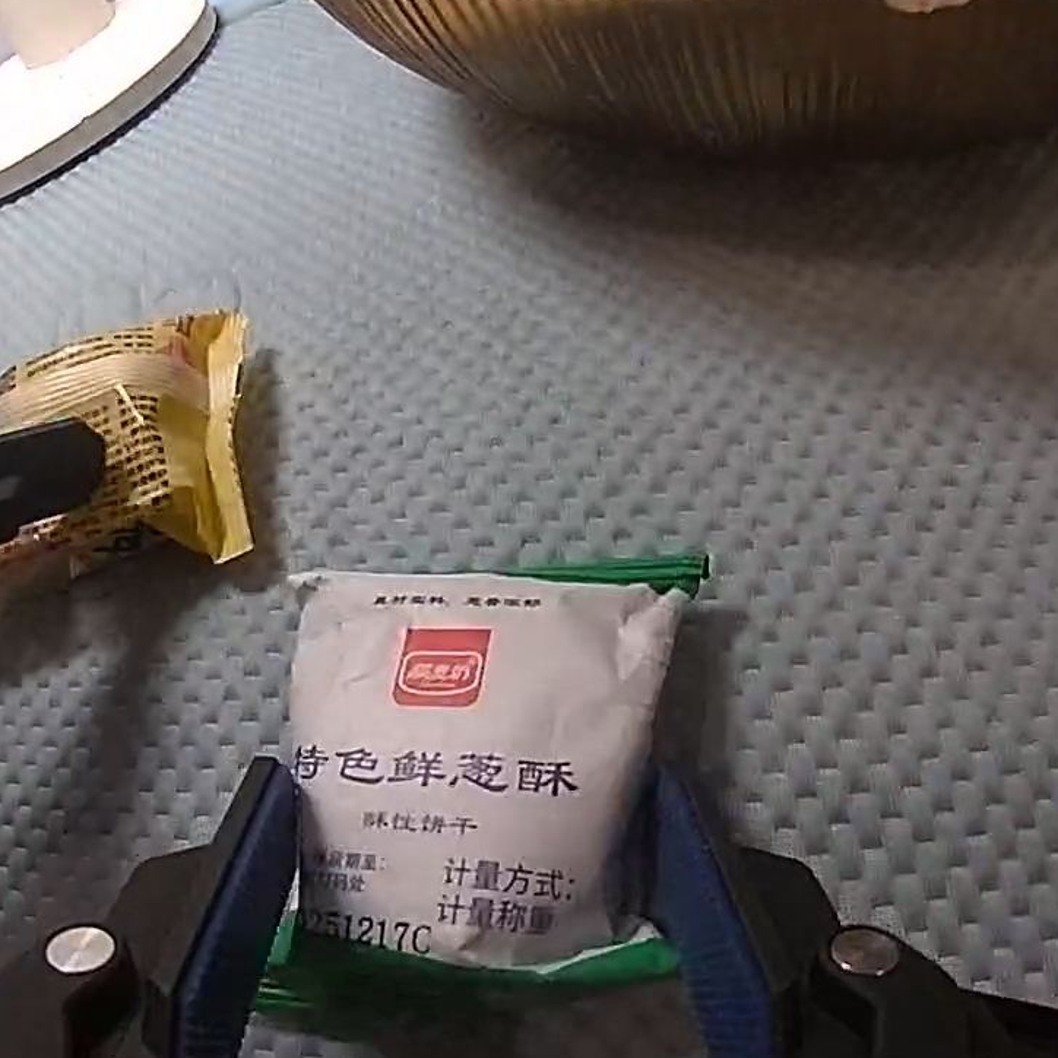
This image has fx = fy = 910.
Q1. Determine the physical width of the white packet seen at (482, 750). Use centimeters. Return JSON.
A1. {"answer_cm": 4.7}

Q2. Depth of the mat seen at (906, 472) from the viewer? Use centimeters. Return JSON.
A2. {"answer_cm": 14.6}

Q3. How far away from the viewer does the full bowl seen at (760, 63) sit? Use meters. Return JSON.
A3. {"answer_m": 0.137}

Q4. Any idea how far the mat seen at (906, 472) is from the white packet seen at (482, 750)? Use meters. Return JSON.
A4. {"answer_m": 0.092}

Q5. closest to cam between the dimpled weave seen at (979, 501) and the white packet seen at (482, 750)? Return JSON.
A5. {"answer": "white packet"}

